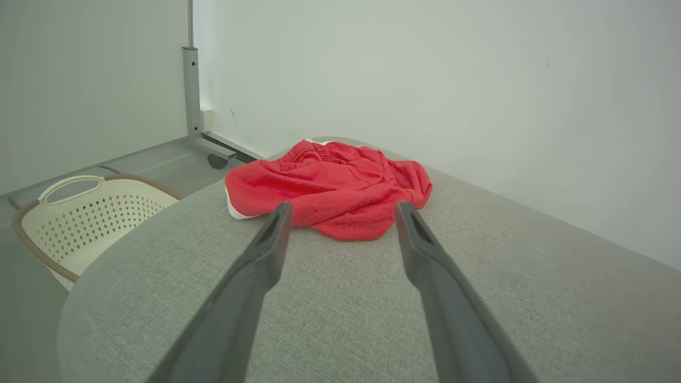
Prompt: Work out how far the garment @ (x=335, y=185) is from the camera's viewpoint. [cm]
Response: 28 cm

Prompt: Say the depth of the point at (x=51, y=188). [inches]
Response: 19 in

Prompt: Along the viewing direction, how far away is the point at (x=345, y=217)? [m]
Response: 0.25 m

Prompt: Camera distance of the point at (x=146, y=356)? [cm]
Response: 17 cm

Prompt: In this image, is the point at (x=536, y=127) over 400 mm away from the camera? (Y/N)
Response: Y

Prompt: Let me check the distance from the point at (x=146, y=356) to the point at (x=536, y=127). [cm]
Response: 75 cm

